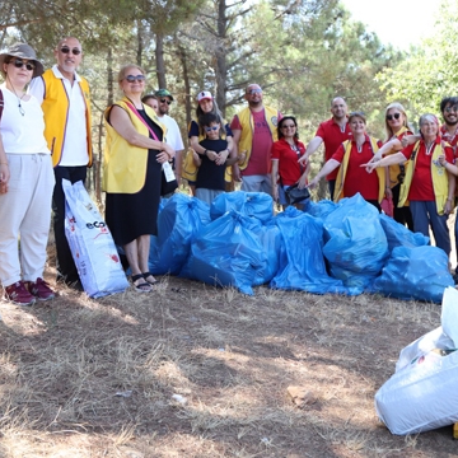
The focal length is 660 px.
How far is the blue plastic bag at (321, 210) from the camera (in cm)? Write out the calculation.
Edge pixels: (306, 206), (337, 206)
True span ≈ 26.3 cm
Span in the image = 337 − 306 = 31 px
Depth = focal length × true span ÷ span in the image = 660 × 26.3 ÷ 31 = 559.9 cm
